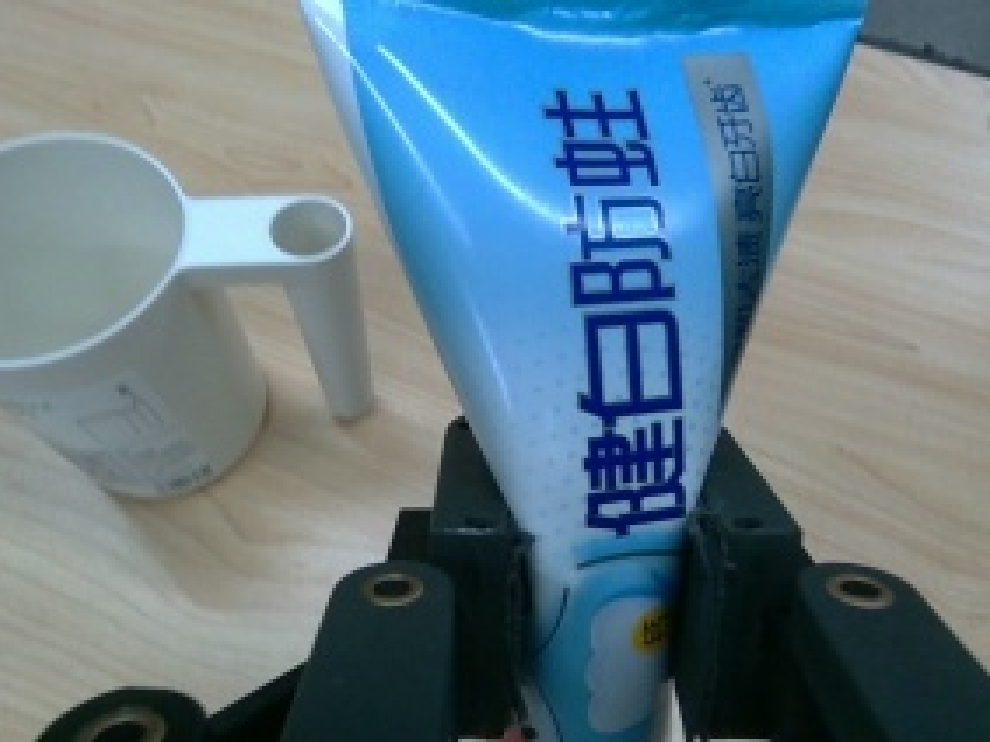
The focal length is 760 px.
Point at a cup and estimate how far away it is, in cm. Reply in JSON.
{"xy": [64, 267], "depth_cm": 23.7}
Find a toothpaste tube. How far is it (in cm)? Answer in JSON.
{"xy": [582, 134], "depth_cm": 7.4}
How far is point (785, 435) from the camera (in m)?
0.287
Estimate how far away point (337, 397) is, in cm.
26.4
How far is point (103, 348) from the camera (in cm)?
18.1
